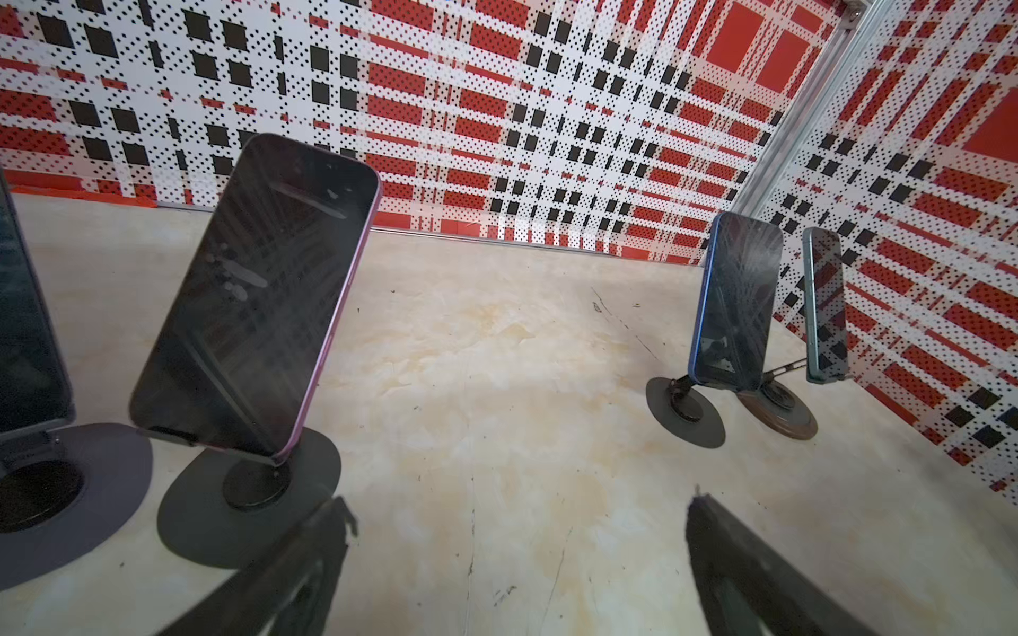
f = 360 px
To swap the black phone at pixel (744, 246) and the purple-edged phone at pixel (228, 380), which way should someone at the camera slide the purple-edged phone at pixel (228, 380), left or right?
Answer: Right
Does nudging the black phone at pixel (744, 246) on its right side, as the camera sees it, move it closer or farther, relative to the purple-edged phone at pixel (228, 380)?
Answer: Closer
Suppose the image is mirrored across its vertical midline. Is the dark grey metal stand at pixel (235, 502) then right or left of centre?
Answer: Right
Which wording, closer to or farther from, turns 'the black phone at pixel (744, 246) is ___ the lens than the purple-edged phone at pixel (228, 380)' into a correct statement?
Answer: Farther from
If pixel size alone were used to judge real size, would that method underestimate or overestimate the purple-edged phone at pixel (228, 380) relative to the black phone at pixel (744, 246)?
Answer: Overestimate
